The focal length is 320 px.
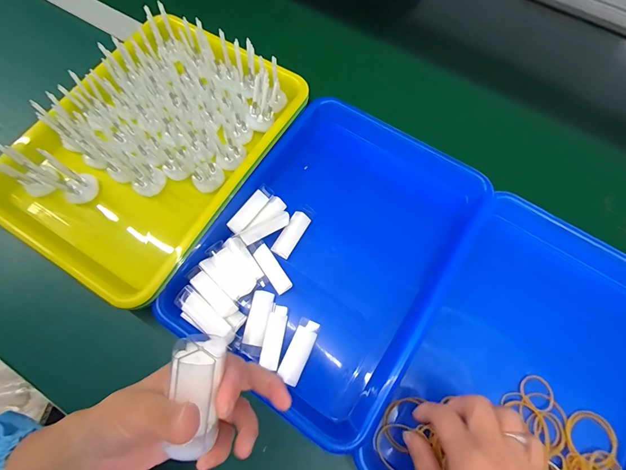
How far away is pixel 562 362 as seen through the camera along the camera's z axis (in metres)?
0.374

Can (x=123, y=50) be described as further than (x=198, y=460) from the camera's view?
Yes

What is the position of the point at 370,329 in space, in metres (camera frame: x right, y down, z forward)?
(0.060, 0.100, 0.345)

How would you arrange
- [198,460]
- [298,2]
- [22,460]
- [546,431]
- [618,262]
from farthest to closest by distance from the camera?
[298,2] > [618,262] > [546,431] > [22,460] > [198,460]

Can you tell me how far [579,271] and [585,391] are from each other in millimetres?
131

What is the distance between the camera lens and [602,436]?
0.320 meters

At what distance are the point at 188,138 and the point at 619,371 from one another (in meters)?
0.535

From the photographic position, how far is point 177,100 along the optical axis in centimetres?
41.3

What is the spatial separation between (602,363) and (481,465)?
239 millimetres

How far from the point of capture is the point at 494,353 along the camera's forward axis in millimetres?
403

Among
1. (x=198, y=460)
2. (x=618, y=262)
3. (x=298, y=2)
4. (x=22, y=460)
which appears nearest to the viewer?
(x=198, y=460)

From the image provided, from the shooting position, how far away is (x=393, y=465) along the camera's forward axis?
11.63 inches

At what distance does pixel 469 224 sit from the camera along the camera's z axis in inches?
14.27

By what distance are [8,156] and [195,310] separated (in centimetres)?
27.5

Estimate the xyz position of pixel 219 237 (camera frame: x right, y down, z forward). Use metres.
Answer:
(-0.104, 0.003, 0.358)

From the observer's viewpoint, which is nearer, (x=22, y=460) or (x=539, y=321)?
(x=22, y=460)

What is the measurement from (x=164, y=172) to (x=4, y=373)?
2.137ft

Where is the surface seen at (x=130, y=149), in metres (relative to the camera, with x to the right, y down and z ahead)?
(-0.226, -0.105, 0.398)

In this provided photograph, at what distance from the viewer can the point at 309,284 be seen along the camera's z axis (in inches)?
14.11

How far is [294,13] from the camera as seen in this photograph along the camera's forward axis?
0.799m

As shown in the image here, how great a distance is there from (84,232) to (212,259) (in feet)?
0.660

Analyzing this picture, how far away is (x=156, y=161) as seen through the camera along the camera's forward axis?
0.397 metres

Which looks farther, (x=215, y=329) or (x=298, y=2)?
(x=298, y=2)
